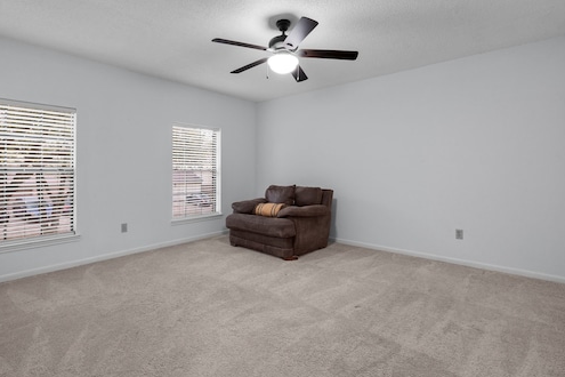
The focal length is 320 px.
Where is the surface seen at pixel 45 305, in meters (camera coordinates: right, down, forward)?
(-2.06, 1.01, 2.77)

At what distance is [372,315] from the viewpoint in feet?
8.83

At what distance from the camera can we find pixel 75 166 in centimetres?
385

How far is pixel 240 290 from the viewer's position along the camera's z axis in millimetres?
3192

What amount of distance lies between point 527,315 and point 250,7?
3.43 meters

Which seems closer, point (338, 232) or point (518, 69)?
point (518, 69)

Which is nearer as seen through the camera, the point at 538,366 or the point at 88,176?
the point at 538,366

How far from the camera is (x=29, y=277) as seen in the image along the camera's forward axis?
349cm

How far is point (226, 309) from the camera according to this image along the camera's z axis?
2.78 m

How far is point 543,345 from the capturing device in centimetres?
229

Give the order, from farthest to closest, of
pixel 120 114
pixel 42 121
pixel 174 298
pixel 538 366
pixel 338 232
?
pixel 338 232
pixel 120 114
pixel 42 121
pixel 174 298
pixel 538 366

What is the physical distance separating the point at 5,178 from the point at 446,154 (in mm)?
5151

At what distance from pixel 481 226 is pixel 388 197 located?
46.3 inches

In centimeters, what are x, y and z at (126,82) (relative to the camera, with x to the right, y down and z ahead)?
(-217, -147, 429)

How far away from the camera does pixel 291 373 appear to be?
194 centimetres

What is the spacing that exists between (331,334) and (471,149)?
296cm

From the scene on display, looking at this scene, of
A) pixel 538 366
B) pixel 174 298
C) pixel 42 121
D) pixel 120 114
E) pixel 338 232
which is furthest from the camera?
pixel 338 232

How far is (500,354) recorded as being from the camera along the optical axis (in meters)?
2.17

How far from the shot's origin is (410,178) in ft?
14.8

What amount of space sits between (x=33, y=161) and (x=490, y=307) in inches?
190

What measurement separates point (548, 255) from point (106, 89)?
5574 millimetres

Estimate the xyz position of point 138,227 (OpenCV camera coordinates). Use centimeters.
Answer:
(-206, 55, 455)

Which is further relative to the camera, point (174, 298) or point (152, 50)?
point (152, 50)
